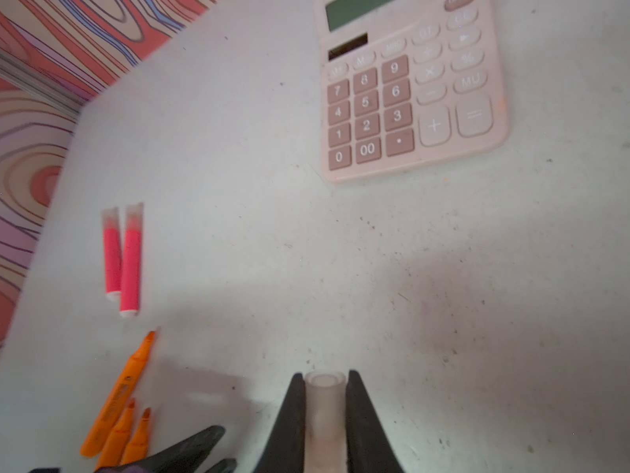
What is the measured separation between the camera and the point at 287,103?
26.0cm

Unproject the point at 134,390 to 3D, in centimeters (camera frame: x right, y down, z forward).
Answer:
(-17.1, 13.7, 25.6)

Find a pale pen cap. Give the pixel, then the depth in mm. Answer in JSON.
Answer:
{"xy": [325, 409], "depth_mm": 82}

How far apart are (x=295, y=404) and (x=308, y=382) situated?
11mm

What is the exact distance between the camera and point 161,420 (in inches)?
9.05

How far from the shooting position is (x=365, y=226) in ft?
0.60

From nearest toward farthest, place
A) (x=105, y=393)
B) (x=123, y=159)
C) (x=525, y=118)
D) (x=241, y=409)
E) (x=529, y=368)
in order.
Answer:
(x=529, y=368), (x=525, y=118), (x=241, y=409), (x=105, y=393), (x=123, y=159)

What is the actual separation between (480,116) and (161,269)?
31.0 centimetres

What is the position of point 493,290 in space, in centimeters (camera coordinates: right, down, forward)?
(9.5, 2.7, 13.7)

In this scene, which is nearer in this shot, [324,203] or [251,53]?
[324,203]

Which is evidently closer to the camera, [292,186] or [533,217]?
[533,217]

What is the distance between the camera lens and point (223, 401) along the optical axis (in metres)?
0.20

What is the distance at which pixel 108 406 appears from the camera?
249mm

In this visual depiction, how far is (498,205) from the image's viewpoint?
14.6 cm

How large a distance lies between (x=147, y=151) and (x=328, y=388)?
0.42 m

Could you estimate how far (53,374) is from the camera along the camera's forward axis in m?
0.34

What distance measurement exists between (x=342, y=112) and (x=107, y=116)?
52.9cm

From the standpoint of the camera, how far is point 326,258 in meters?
0.19
